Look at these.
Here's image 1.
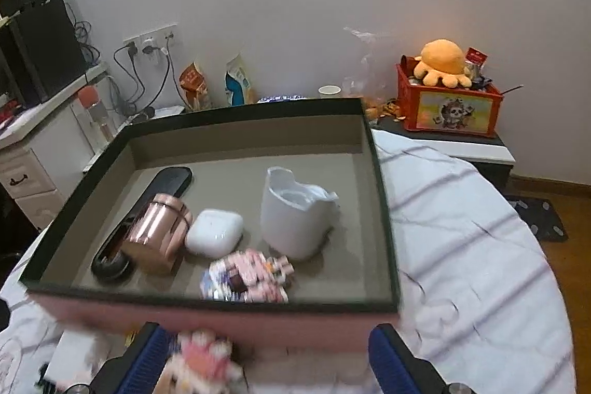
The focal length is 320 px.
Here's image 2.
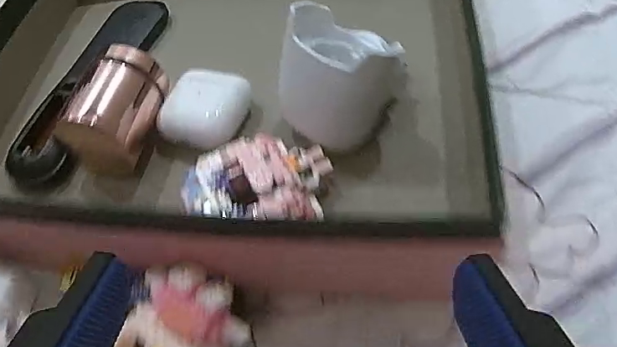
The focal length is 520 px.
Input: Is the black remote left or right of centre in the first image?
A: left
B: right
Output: A
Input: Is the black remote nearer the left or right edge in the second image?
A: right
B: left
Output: B
